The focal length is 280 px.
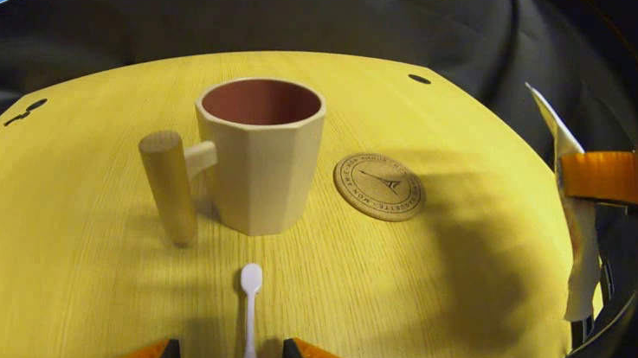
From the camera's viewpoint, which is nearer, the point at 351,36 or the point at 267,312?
the point at 267,312

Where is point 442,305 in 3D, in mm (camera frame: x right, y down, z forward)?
(100, 97, 173)

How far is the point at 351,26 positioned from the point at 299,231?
544 millimetres

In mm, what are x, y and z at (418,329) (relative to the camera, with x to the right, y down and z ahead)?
(77, 109, 156)

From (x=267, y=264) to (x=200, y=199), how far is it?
0.277 ft

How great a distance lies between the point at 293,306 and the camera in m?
0.15

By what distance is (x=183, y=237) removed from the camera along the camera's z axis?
0.16m

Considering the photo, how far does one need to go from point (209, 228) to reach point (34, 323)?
16.6 centimetres

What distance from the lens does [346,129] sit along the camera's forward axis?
32.4 cm

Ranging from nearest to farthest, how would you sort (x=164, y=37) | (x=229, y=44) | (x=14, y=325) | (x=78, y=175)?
(x=14, y=325)
(x=78, y=175)
(x=164, y=37)
(x=229, y=44)

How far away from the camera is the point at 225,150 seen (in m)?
0.14

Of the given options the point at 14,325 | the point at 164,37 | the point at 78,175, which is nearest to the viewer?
the point at 14,325

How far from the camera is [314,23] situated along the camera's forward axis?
0.51m

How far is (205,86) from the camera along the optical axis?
37.4cm

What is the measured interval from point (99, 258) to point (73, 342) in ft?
0.25

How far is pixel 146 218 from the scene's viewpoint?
7.18 inches

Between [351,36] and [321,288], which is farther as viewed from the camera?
[351,36]

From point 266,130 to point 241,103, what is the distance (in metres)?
0.07

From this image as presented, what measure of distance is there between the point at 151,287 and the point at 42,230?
0.440 feet

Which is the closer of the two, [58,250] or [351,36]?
[58,250]

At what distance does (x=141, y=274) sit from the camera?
147 millimetres

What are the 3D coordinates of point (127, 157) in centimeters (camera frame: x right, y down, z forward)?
(-18.9, -3.2, 23.2)

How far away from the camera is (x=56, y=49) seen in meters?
0.32
